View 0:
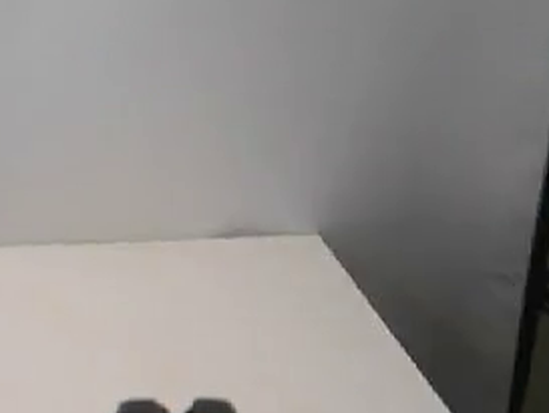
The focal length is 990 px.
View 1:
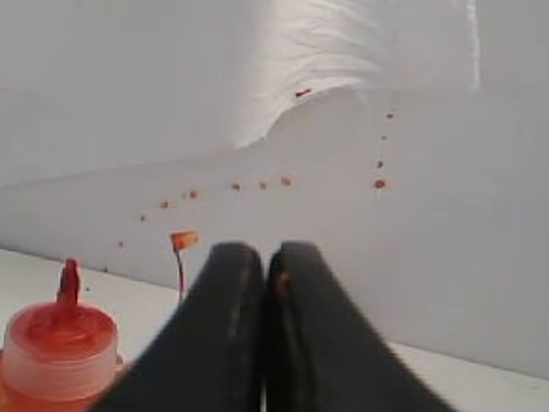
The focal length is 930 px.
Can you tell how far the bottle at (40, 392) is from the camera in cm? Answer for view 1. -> 43.7 centimetres
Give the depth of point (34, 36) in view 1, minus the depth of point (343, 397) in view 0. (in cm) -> 18.1 centimetres
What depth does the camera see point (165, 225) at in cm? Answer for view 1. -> 83.2 centimetres
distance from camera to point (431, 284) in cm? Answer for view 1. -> 80.8 centimetres
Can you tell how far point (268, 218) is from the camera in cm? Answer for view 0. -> 80.2 centimetres
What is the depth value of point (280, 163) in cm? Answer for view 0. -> 78.6 centimetres
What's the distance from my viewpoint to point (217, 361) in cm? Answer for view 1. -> 8.8 centimetres
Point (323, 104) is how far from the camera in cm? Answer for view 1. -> 76.0 centimetres
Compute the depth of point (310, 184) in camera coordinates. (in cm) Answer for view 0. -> 79.8 centimetres
